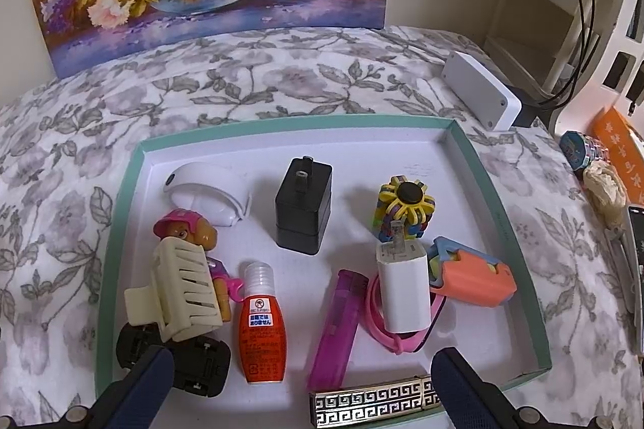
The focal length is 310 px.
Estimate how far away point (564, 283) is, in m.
0.207
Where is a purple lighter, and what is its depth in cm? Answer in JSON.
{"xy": [334, 346], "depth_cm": 18.2}
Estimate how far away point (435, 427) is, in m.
0.166
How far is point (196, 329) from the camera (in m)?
0.155
